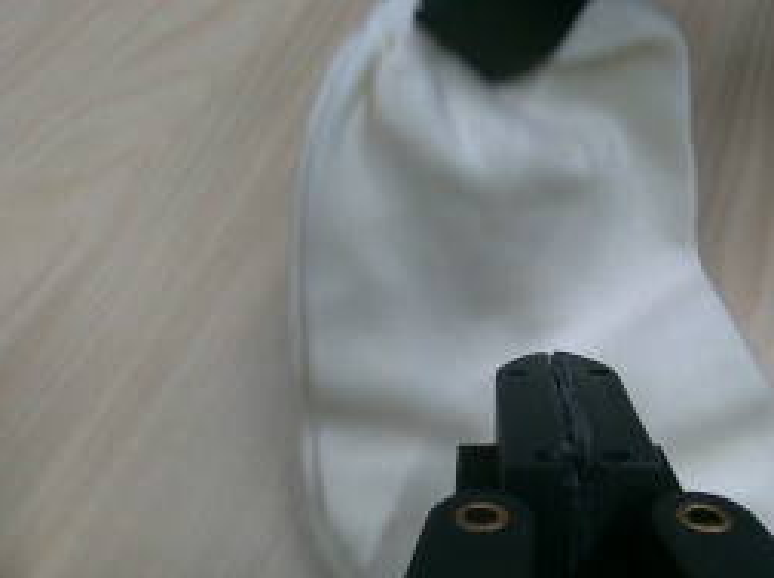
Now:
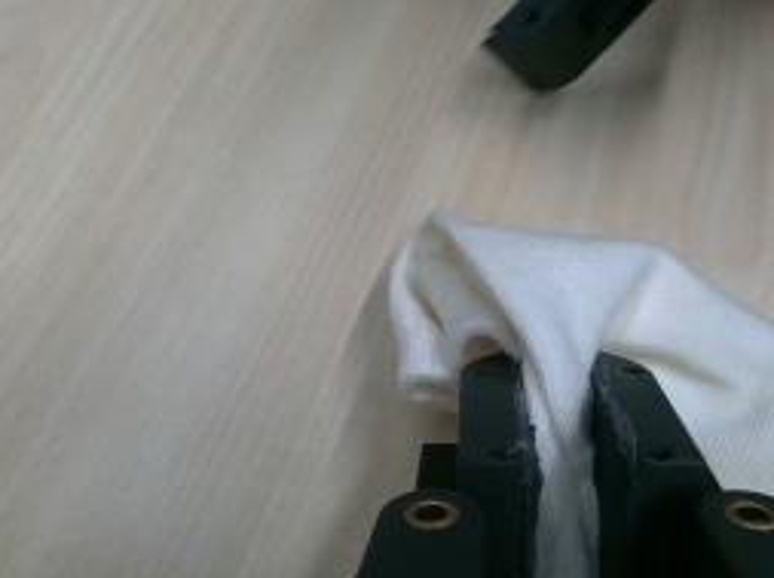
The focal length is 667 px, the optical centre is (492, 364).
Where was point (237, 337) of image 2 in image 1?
[281, 380]
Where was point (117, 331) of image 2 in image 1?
[189, 373]
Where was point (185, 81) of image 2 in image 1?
[258, 169]
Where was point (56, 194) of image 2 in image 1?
[152, 263]
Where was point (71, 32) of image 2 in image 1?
[174, 133]
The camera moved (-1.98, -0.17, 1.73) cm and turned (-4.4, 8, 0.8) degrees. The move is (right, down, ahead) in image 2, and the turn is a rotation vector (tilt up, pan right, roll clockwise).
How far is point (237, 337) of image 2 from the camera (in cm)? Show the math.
Same point in image 1: (281, 380)
Lens distortion: small
With the camera's turn undone = (281, 380) rotated by (4.4, -8, -0.8) degrees = (173, 332)
Disparity in x = 173 - 237 = -64 px
Pixels from centre = 173 - 492 = -319 px
Depth = (focal length * move right - pixels from centre * move ahead) / disparity = (667 * (-1.98) - (-319) * 1.73) / (-64) = (-1320.66 - (-551.87)) / (-64) = -768.79 / (-64) = 12.0 cm
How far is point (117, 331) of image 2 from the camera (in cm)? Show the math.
Same point in image 1: (189, 373)
Lens distortion: small
With the camera's turn undone = (189, 373) rotated by (4.4, -8, -0.8) degrees = (67, 326)
Disparity in x = 67 - 117 = -50 px
Pixels from centre = 67 - 492 = -425 px
Depth = (focal length * move right - pixels from centre * move ahead) / disparity = (667 * (-1.98) - (-425) * 1.73) / (-50) = (-1320.66 - (-735.25)) / (-50) = -585.41 / (-50) = 11.7 cm
